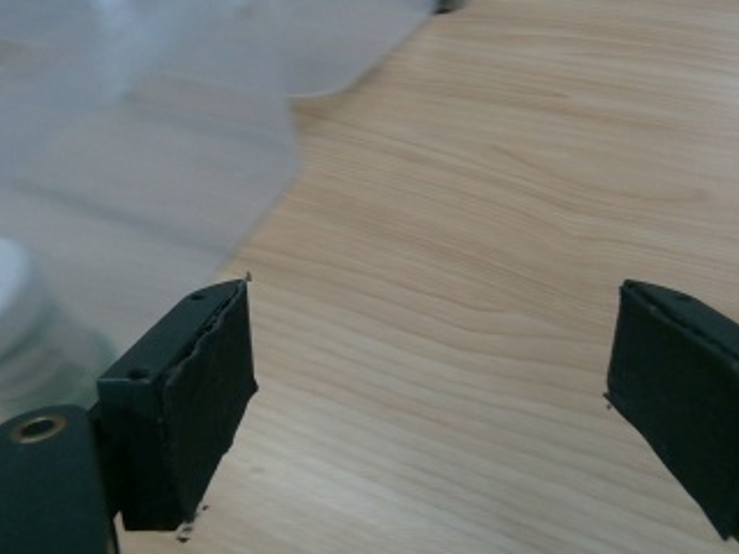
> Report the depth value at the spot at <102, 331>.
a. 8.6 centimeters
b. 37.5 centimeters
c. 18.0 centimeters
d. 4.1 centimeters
c
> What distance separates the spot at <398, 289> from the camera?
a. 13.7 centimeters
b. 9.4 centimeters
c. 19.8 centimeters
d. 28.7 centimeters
c
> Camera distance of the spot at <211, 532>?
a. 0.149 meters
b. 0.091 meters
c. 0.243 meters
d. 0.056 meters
a
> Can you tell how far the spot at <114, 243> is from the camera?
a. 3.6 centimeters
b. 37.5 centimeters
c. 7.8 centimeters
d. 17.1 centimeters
d
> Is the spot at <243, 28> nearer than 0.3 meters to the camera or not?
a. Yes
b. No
a
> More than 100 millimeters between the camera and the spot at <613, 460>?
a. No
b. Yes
b
